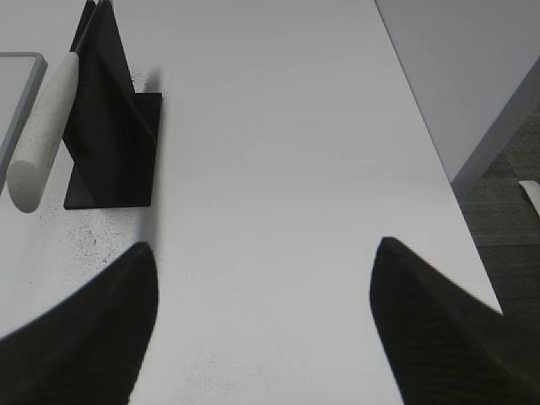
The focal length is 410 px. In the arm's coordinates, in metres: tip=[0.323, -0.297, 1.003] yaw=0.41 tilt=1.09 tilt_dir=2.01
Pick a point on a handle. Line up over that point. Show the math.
Handle: pixel (45, 134)
Going straight down, the gripper lands: below the image
Offset right in the image: about -0.136 m
Offset up in the image: about 0.129 m
Image right, in the arm's axes = (cos(yaw), sin(yaw)) = (cos(0.41), sin(0.41)) = (0.917, 0.399)
Image up, in the arm's axes = (-sin(yaw), cos(yaw)) = (-0.399, 0.917)
Move = offset right * image right + offset up * image up = -0.136 * (0.917, 0.399) + 0.129 * (-0.399, 0.917) = (-0.176, 0.064) m
Target = tip + move = (0.323, -0.297) + (-0.176, 0.064) = (0.147, -0.233) m
Length of the move = sqrt((-0.176)^2 + 0.064^2) = 0.187 m
Lined up to begin with (within 0.02 m)? 0.187 >= 0.02, so no
